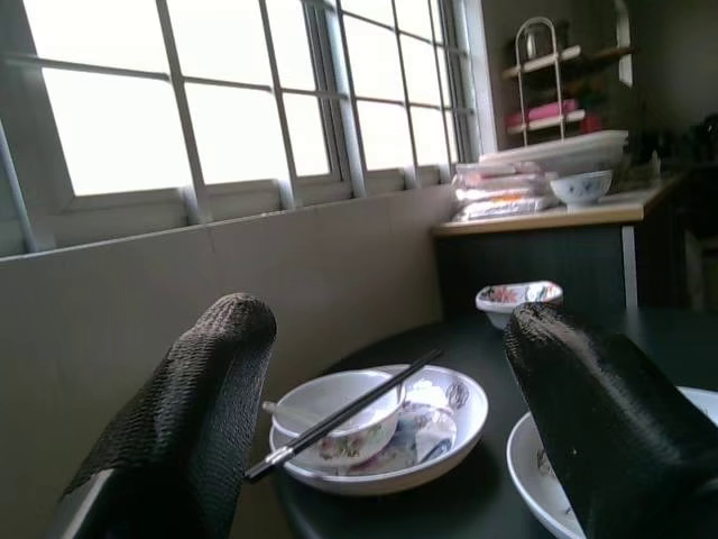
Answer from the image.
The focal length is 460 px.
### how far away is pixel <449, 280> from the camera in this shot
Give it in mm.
Roughly 1003 mm.

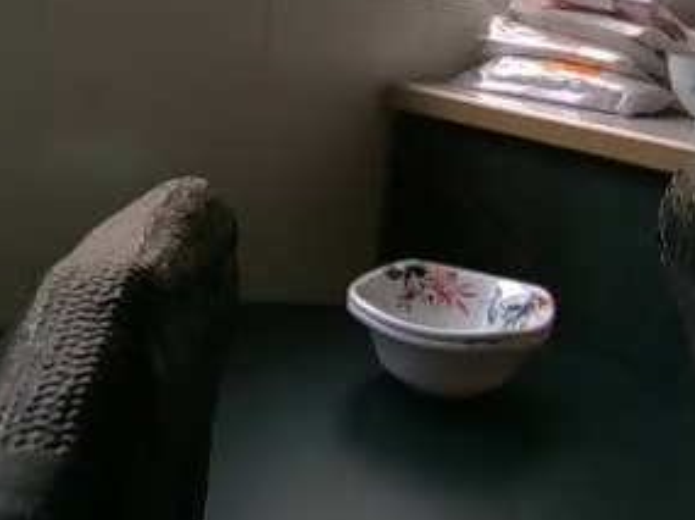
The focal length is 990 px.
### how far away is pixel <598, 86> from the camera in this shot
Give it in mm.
Roughly 849 mm.

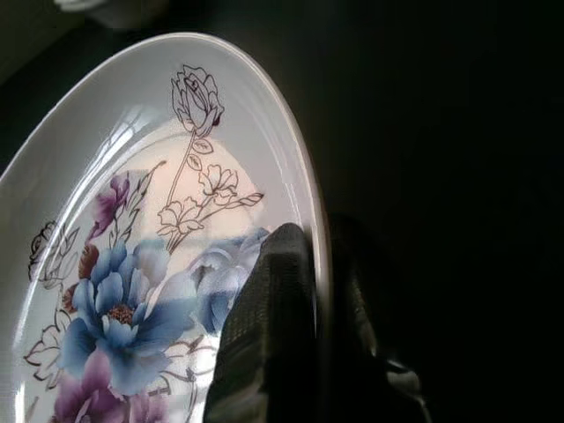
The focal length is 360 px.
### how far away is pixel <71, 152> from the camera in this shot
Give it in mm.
Roughly 187 mm.

